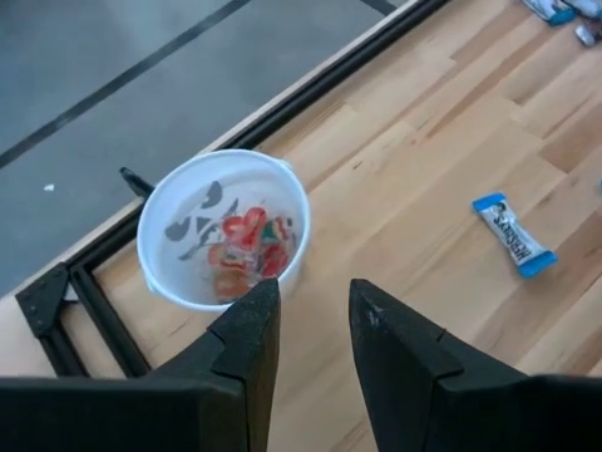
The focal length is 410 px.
1. From the viewpoint of this shot, is the surface at 504,150 under 20cm away?
No
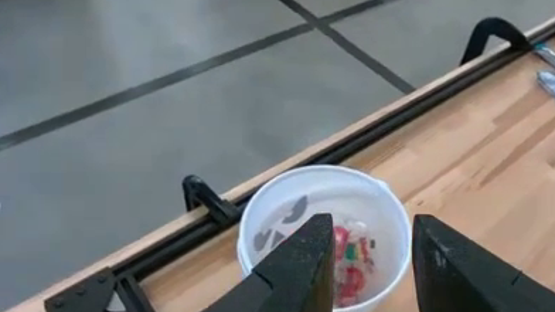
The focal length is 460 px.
2. From the viewpoint of this shot, is the surface at 57,4 under 600cm away?
Yes
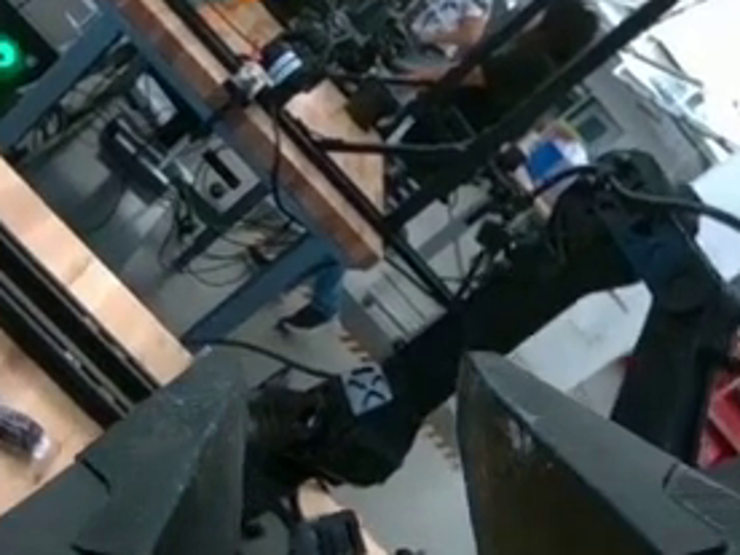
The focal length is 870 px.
3. From the viewpoint of this shot, is the surface at 634,250 under 36cm away?
No
